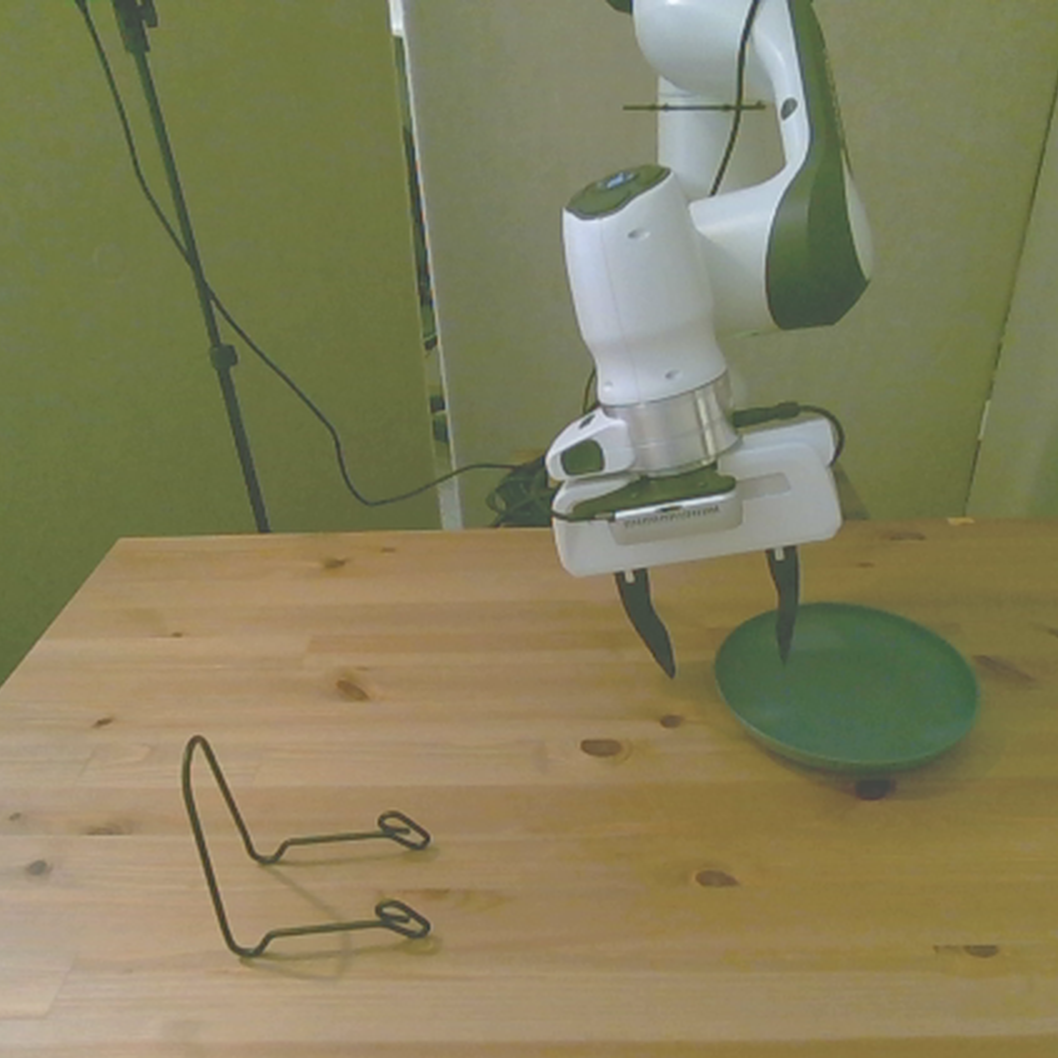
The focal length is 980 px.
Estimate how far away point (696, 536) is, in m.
0.680
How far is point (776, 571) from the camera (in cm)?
68.6
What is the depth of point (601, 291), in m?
0.593
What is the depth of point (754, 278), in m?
0.633
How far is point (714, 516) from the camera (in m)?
0.670
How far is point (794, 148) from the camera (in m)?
0.646
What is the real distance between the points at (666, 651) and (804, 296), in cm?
27.0
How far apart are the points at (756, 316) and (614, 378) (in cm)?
11.2
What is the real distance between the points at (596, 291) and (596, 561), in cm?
19.5
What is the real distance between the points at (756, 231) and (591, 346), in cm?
12.9
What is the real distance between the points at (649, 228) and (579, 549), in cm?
22.7
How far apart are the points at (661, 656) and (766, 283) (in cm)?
27.6
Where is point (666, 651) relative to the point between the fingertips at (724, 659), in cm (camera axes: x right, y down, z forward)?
-4.4, -0.6, -0.2
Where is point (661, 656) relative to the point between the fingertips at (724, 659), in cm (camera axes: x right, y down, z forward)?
-4.7, -0.2, 0.0
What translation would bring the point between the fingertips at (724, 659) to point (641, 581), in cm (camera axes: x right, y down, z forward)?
-6.5, -5.8, -2.7
